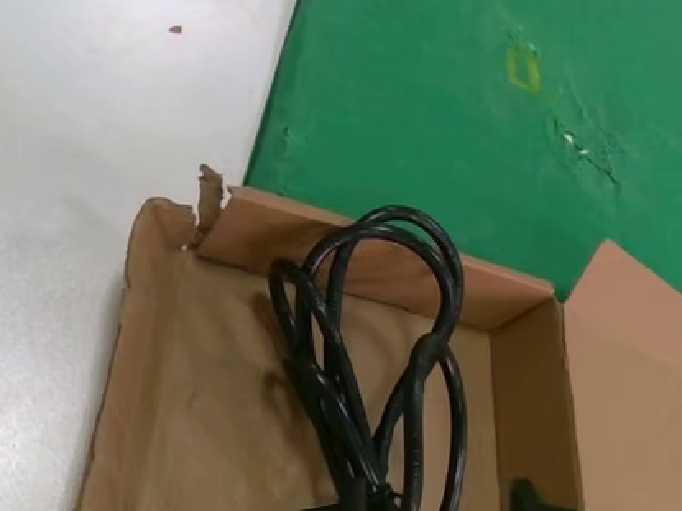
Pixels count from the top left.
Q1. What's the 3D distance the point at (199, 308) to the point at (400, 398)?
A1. 3.7 inches

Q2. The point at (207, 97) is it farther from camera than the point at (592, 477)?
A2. yes

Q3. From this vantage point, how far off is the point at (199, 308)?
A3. 11.3 inches

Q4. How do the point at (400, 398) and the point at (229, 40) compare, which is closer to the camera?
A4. the point at (400, 398)

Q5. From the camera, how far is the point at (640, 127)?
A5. 20.9 inches

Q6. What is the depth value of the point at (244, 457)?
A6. 10.7 inches

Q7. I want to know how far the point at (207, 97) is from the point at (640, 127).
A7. 14.7 inches

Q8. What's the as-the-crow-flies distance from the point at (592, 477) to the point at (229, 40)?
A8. 11.8 inches

